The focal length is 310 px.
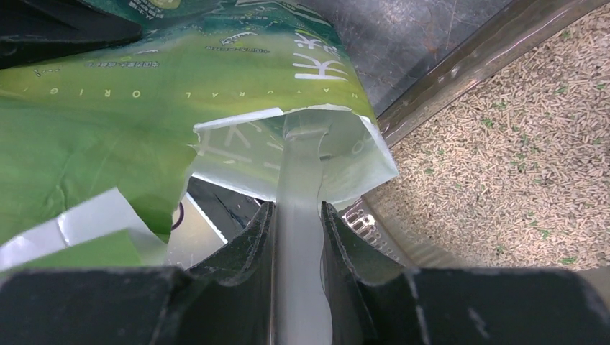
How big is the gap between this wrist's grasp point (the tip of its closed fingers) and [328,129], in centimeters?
4.8

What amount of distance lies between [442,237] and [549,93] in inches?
7.18

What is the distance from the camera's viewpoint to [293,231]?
0.125m

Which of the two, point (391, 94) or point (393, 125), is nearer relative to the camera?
point (393, 125)

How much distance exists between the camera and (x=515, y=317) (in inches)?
1.21

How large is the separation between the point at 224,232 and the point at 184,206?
0.099m

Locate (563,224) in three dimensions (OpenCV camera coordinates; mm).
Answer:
(255, 51, 301)

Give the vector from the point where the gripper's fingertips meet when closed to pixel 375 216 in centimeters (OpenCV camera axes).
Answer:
(7.8, 2.9, 17.9)

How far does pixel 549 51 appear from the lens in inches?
10.36

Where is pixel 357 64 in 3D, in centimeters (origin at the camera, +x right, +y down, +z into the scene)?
(6.1, -12.3, 34.8)

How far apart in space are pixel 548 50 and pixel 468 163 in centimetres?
11.8

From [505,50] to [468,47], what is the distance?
35mm

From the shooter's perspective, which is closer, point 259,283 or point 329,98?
point 259,283

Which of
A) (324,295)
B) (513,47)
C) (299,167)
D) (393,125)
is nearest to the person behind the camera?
(324,295)

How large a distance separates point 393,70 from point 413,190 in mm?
138

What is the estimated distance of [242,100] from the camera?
0.164 metres

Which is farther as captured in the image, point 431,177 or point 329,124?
point 431,177

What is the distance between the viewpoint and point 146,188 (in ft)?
0.477

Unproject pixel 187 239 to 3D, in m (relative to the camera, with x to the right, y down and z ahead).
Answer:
(-0.229, 0.131, 0.610)

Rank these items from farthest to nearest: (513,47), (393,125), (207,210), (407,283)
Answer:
(207,210)
(393,125)
(513,47)
(407,283)

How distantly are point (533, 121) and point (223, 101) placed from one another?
0.281 meters

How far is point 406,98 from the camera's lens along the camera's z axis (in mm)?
269

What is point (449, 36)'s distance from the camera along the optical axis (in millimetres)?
299

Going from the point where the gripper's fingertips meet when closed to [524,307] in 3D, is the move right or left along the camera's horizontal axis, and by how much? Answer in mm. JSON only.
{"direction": "right", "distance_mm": 25}

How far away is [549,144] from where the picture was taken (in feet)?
0.930

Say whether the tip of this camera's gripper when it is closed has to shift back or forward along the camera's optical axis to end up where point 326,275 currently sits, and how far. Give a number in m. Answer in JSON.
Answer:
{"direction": "back", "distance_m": 0.037}

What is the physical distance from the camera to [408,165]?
355mm
